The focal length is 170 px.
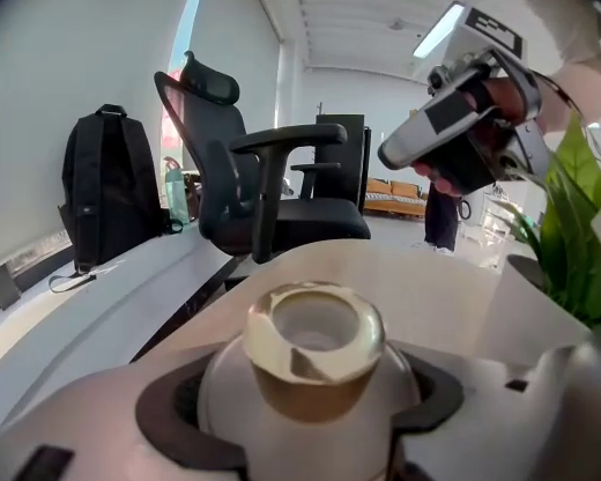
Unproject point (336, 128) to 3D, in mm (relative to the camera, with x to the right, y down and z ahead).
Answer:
(64, -204, 289)

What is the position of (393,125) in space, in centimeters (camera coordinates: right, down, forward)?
(172.5, -222.2, 278.3)

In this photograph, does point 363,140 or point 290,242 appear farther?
point 363,140

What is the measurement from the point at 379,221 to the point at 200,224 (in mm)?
2649

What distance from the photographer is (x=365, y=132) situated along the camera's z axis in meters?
1.39

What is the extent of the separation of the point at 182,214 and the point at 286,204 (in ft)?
1.48

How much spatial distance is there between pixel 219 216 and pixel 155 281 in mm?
326

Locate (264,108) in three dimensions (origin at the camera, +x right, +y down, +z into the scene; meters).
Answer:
(-0.422, -1.520, 1.753)

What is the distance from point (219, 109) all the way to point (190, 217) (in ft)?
1.77

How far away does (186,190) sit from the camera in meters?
0.80

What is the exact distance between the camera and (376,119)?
110.06 inches

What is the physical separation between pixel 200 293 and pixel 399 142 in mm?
925

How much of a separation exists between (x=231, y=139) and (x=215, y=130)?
0.328 feet

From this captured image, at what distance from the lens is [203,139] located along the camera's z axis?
0.54 m

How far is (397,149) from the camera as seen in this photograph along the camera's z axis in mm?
111

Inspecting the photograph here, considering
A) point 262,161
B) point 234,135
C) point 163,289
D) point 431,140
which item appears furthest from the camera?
point 234,135

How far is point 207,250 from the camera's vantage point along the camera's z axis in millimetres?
807

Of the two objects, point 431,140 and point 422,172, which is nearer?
point 431,140

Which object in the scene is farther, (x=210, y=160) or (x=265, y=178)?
(x=210, y=160)

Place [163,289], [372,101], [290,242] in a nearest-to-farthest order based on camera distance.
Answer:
[290,242] < [163,289] < [372,101]

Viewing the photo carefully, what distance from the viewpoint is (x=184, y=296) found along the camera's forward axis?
65.0 centimetres

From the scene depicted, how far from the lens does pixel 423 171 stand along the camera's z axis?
0.433 feet

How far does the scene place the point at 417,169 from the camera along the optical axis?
133 millimetres
